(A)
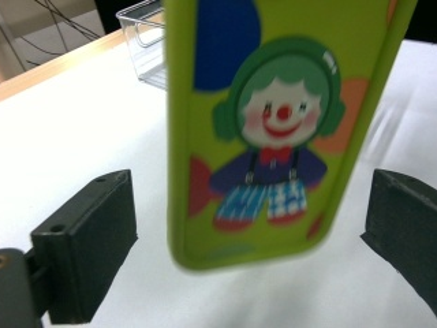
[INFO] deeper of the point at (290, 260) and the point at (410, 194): The point at (290, 260).
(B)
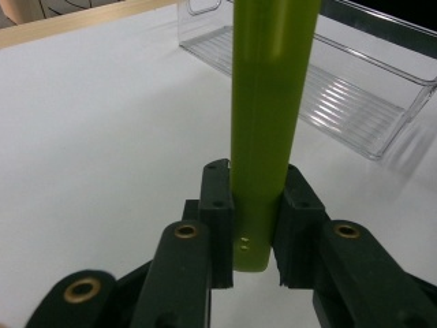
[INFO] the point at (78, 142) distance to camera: 231 millimetres.
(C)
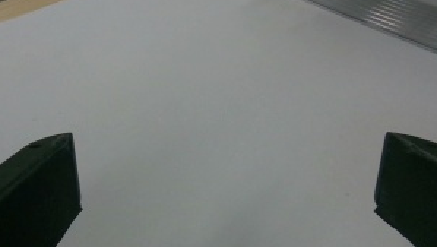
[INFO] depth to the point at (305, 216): 191 millimetres.
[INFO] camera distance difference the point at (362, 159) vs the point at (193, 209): 36 millimetres.
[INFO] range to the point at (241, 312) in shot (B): 161 millimetres.
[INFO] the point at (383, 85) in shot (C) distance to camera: 281 millimetres.
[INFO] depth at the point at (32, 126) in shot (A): 299 millimetres.
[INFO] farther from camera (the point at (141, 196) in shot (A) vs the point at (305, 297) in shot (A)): The point at (141, 196) in shot (A).
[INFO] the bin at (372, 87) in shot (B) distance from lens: 288 millimetres.
